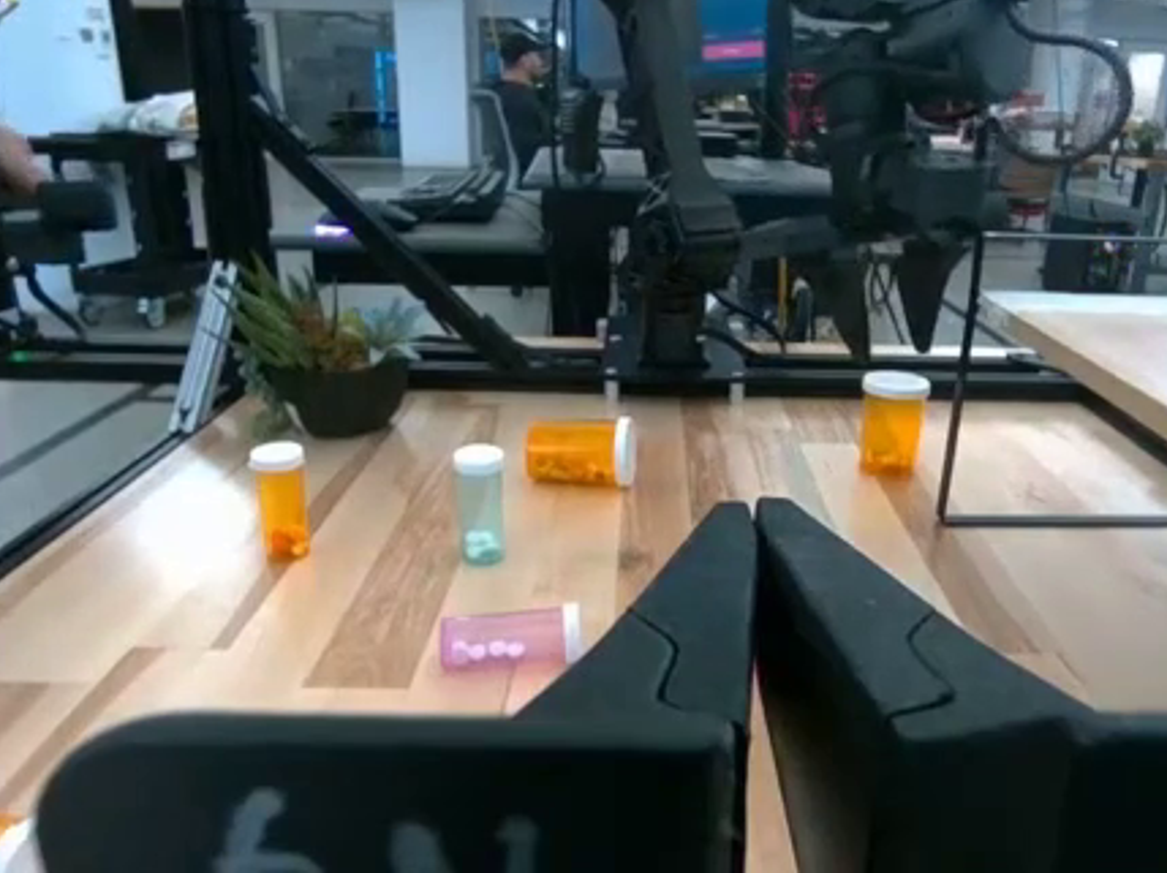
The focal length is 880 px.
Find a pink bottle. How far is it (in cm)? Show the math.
Position in the image: (523, 637)
Edges: (438, 643), (582, 632)
Size in the image = √((582 − 438)² + (643 − 632)²) = 144 px
Actual size ≈ 7.0 cm
Distance = focal length × actual size / size in the image = 880 × 7.0 / 144 = 42.8 cm
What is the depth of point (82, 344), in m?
0.757
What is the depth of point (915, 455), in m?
0.664
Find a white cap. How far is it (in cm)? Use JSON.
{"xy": [281, 455], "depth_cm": 50.5}
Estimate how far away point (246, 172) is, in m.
0.698
